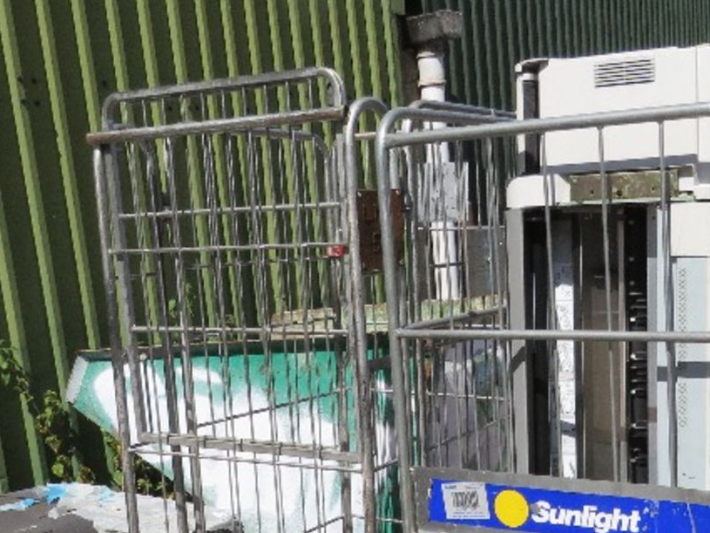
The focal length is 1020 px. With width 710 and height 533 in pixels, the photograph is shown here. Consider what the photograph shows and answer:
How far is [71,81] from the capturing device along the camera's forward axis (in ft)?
19.4

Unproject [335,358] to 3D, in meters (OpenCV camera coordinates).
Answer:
(-0.06, 0.34, 3.71)

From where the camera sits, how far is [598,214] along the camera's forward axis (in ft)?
9.47

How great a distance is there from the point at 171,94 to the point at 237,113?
321cm

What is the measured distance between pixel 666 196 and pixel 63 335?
3.94 m

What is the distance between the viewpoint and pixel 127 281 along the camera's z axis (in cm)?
381

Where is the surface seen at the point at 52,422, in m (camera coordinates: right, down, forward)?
(-1.55, 0.82, 5.43)

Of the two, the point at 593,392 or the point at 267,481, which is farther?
the point at 267,481

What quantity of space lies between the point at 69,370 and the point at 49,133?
126 centimetres

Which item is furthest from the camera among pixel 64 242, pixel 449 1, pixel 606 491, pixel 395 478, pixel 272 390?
pixel 449 1

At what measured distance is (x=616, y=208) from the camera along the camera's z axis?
2.85 meters

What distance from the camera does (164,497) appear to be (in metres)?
4.73

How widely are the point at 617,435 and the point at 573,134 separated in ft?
2.83

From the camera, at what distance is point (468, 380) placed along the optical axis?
3938 millimetres

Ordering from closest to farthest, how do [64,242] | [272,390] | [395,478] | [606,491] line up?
[606,491] < [272,390] < [395,478] < [64,242]

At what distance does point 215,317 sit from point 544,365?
300cm

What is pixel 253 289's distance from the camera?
6.35m

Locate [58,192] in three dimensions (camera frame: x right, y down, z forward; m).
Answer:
(-1.57, -0.37, 5.79)

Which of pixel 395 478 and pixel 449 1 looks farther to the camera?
pixel 449 1

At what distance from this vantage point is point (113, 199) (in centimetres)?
368

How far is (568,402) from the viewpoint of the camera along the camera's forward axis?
290 cm

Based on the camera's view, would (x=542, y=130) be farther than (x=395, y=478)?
No

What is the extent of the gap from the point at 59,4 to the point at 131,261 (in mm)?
1499
